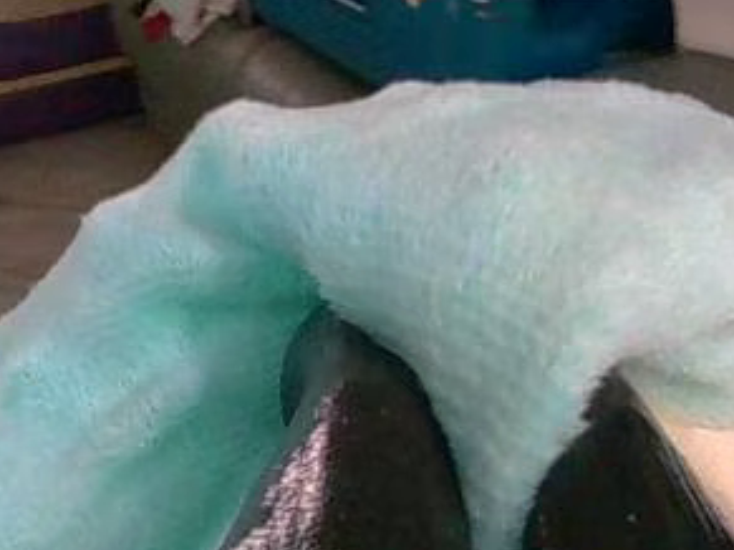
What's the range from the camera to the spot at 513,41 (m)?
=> 1.012
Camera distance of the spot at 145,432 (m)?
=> 0.107
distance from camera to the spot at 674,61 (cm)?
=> 99.3
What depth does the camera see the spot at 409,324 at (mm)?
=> 73
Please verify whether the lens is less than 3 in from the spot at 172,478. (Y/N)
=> N
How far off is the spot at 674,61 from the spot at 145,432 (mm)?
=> 968
